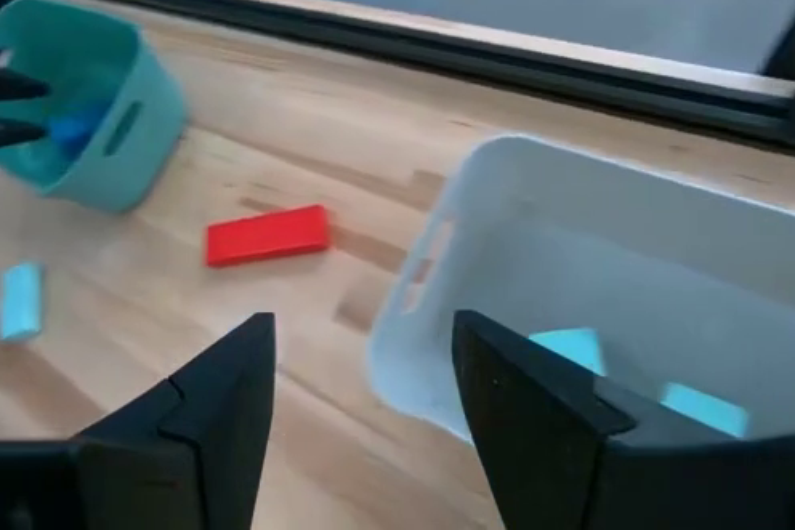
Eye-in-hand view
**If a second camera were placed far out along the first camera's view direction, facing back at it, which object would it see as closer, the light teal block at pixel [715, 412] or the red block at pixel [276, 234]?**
The red block

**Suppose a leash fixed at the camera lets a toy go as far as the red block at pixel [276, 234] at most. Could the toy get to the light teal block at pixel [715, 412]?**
Yes

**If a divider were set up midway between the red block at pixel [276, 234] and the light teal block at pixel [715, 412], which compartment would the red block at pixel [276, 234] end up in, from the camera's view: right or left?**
Left

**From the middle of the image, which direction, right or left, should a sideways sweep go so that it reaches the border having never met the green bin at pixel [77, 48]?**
Right

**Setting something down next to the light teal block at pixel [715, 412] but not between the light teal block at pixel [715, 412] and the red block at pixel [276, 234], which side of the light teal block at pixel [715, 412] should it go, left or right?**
Right

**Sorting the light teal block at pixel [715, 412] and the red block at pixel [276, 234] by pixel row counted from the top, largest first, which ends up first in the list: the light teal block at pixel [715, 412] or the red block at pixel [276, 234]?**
The light teal block

